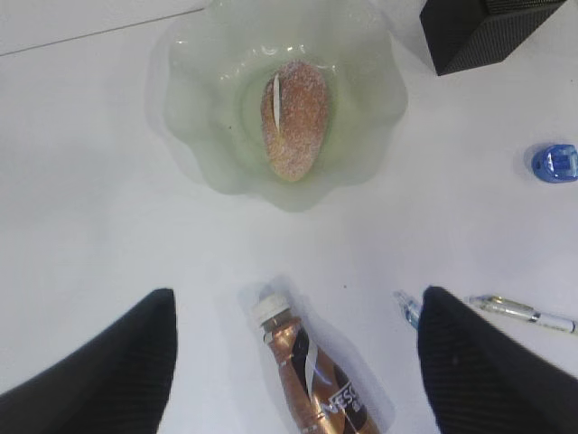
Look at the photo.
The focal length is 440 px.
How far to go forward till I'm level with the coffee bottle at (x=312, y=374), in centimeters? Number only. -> 18.9
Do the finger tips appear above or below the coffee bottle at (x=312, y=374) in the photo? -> above
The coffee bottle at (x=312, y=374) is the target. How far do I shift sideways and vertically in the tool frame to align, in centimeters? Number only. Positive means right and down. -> [1.5, 19.0]
